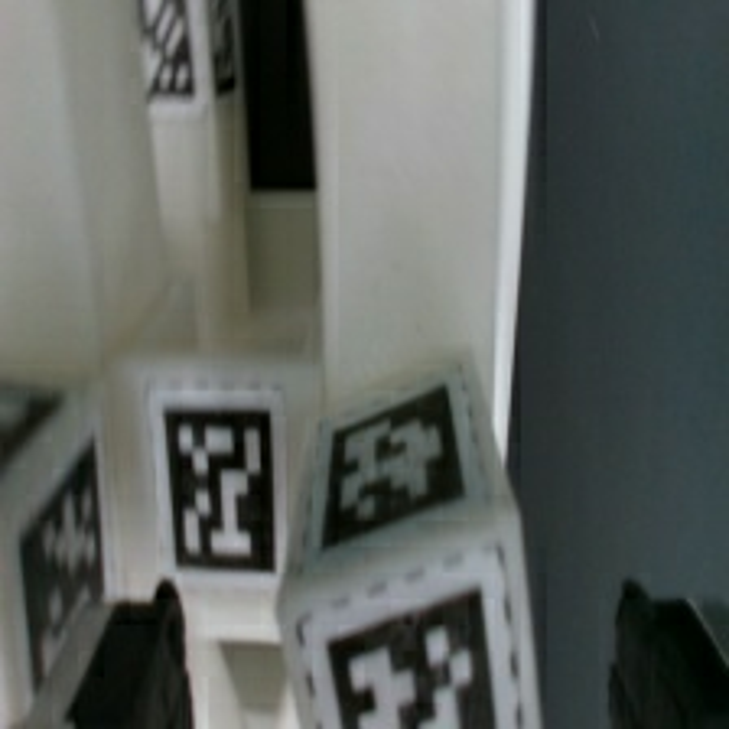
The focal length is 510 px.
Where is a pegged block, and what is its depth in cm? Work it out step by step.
Pixel: (405, 600)
Opposite edges: (290, 567), (520, 544)
Span in the image = √((520 - 290)² + (567 - 544)²) = 231 px
Real span ≈ 3.0 cm
Distance from the camera = focal length · real span / span in the image = 510 · 3.0 / 231 = 6.6 cm
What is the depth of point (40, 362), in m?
0.095
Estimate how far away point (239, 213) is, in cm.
17.6
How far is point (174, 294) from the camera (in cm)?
12.1
